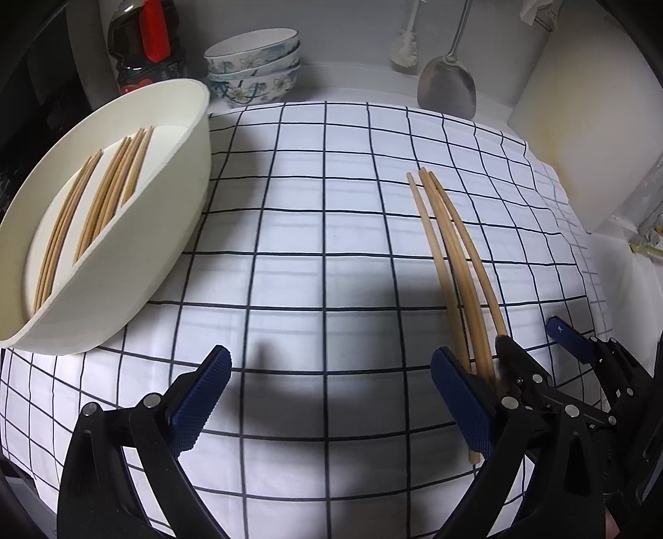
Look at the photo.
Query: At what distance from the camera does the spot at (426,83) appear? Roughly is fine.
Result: 0.24 meters
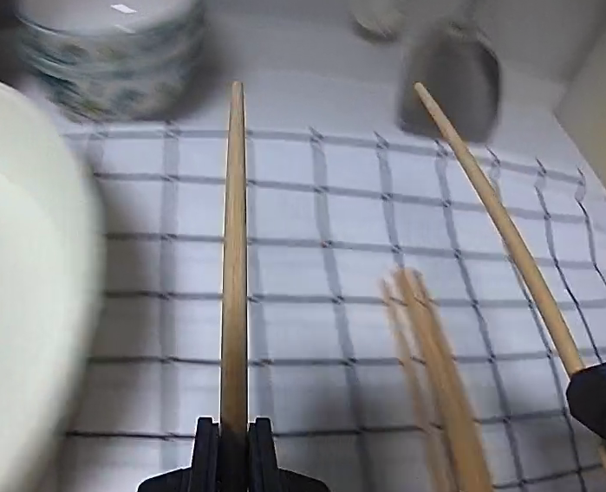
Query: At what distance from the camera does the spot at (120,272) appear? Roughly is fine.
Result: 0.27 meters
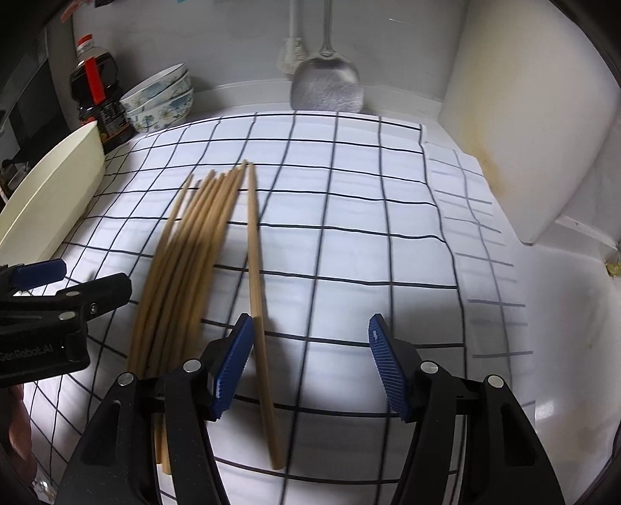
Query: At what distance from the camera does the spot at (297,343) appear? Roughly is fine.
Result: 0.12 meters
